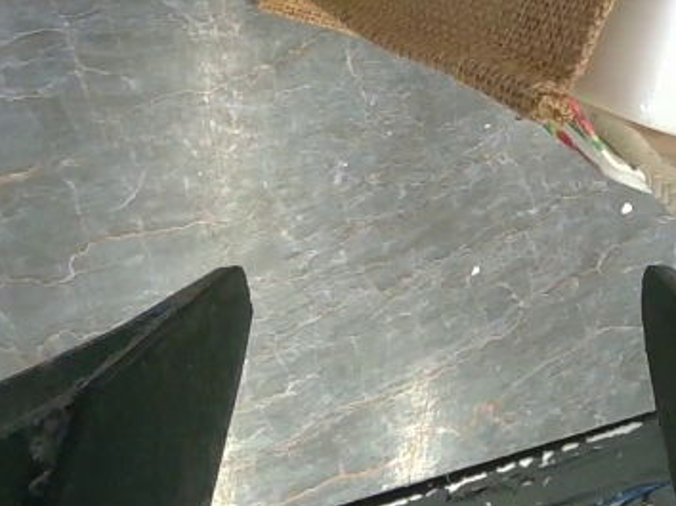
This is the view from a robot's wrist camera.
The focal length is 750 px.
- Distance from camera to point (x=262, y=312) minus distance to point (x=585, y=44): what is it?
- Around 18.4 centimeters deeper.
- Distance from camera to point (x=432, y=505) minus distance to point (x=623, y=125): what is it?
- Around 26.5 centimeters deeper.
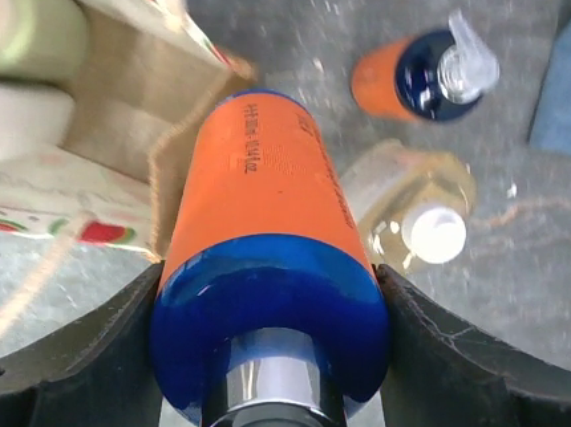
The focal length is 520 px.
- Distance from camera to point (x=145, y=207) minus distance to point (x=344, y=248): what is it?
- Around 26.5 centimeters deeper.
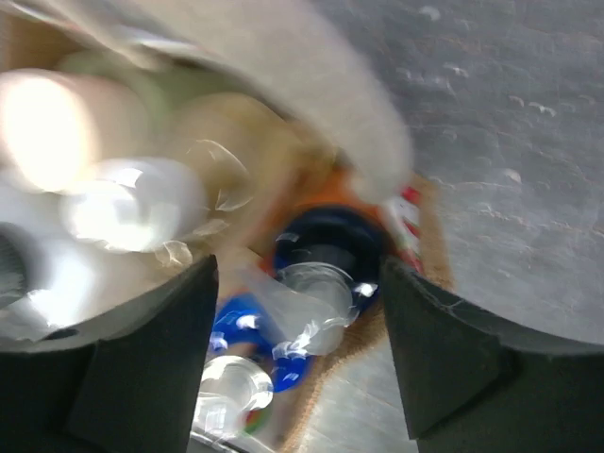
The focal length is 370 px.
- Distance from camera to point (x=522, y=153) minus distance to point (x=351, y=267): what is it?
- Around 8.8 centimeters deeper.
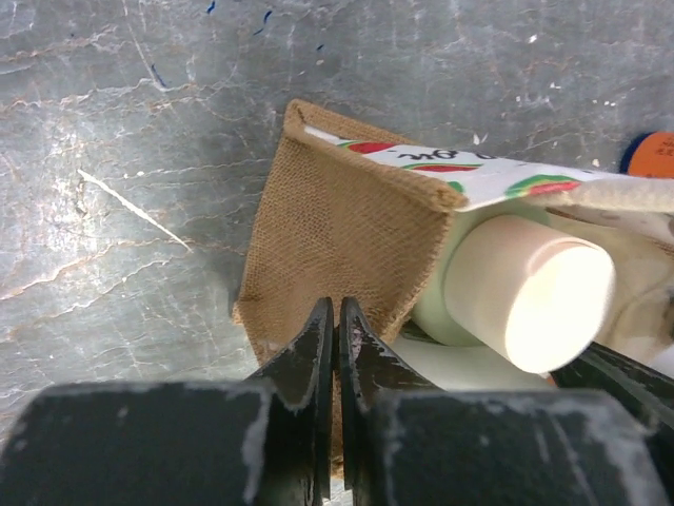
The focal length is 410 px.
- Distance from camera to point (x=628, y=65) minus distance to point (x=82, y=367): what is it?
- Around 7.9 centimeters deeper.
